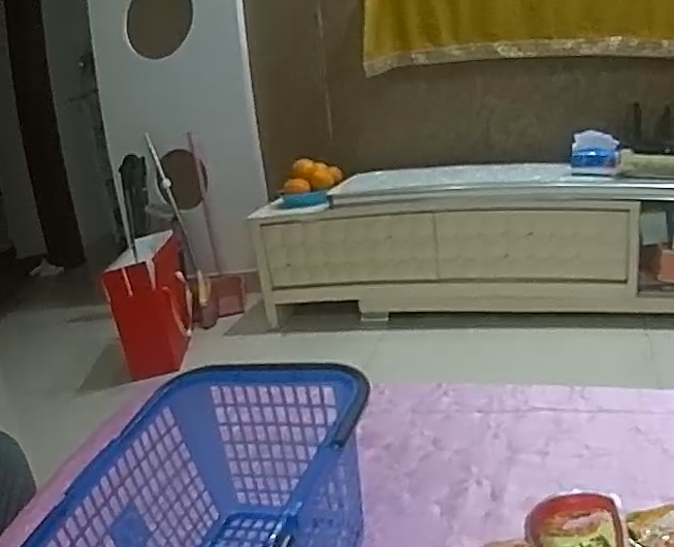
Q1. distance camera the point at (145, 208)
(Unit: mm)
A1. 2340

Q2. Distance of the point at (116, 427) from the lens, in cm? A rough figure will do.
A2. 72

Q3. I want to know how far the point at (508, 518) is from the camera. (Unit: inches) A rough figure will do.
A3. 18

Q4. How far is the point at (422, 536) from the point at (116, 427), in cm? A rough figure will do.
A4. 43

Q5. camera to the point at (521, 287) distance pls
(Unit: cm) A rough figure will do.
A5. 175

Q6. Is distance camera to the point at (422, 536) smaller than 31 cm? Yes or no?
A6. no

